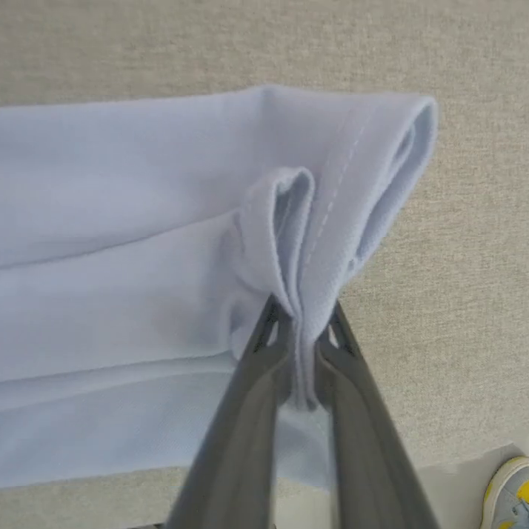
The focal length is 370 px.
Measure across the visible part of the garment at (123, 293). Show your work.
True span ≈ 13.2 cm
Edge pixels: (109, 102), (137, 469)
Span in pixels = √((137 − 109)² + (469 − 102)²) = 368 px
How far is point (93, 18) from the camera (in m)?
0.120
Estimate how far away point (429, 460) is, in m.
0.190
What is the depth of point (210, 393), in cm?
13.6
